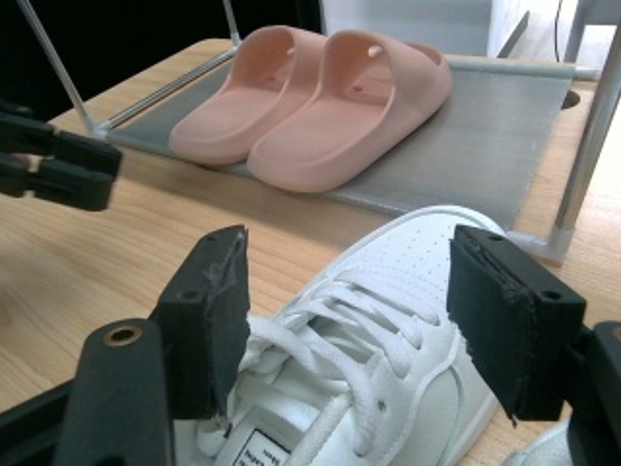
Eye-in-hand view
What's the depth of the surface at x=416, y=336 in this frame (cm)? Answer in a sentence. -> The surface at x=416, y=336 is at a depth of 14.7 cm.
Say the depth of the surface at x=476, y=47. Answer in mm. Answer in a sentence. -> From the viewpoint of this photo, the surface at x=476, y=47 is 1592 mm away.
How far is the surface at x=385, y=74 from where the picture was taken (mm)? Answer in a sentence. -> The surface at x=385, y=74 is at a depth of 435 mm.
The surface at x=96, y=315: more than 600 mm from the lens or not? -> no
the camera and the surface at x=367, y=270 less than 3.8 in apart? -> no
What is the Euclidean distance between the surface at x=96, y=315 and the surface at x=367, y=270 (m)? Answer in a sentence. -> The surface at x=96, y=315 and the surface at x=367, y=270 sit about 0.201 m from each other.
